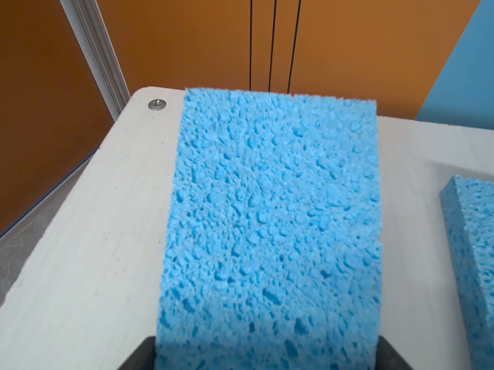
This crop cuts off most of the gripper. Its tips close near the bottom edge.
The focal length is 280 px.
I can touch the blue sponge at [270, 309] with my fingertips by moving 0.2 centimeters right, 2.3 centimeters up and 0.4 centimeters back.
